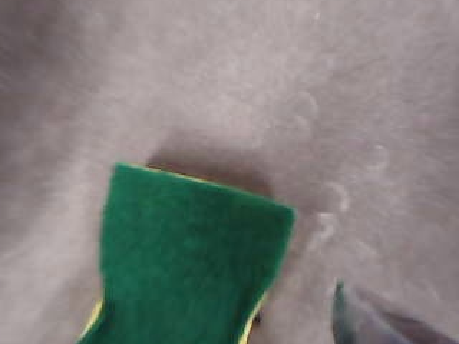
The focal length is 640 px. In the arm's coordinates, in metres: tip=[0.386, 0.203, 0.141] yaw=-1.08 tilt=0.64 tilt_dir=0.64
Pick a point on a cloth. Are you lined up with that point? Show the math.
Cloth: pixel (174, 324)
Spot straight below the gripper: (176, 316)
Gap right in the picture ~ -0.001 m
Gap up in the picture ~ -0.003 m
Picture right, in the arm's axes = (cos(yaw), sin(yaw)) = (cos(-1.08), sin(-1.08)) = (0.471, -0.882)
Picture up, in the arm's axes = (-sin(yaw), cos(yaw)) = (0.882, 0.471)
Move = gap right * picture right + gap up * picture up = -0.001 * (0.471, -0.882) + (-0.003) * (0.882, 0.471) = (-0.003, -0.001) m
Goal = tip + move = (0.386, 0.203) + (-0.003, -0.001) = (0.383, 0.202) m
Distance to move = sqrt((-0.003)**2 + (-0.001)**2) = 0.003 m
Lined up (within 0.02 m)? 0.003 < 0.02, so yes
